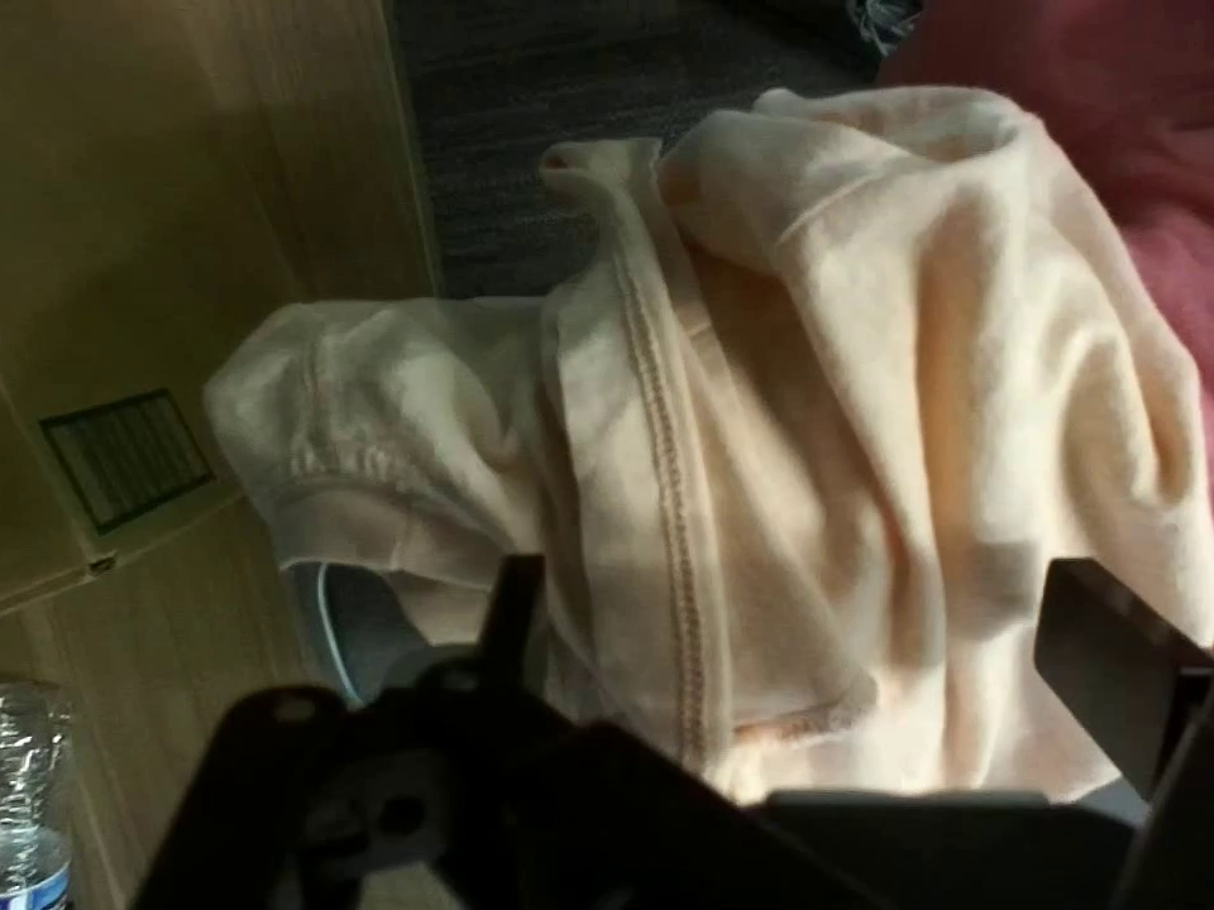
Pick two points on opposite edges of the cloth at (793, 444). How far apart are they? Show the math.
Real size ~ 18.7 cm
Opposite edges: (220, 444), (1201, 444)
Size in pixels = 1201 - 220 = 981 px
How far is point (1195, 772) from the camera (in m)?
0.091
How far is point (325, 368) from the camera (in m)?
0.198
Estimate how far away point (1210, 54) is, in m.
0.181
